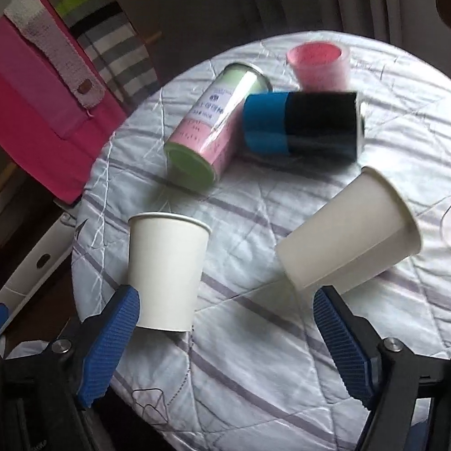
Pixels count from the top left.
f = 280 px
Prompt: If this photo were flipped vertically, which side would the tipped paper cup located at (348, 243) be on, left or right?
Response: Right.

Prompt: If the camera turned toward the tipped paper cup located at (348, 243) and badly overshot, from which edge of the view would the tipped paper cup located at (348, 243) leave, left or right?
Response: Left.

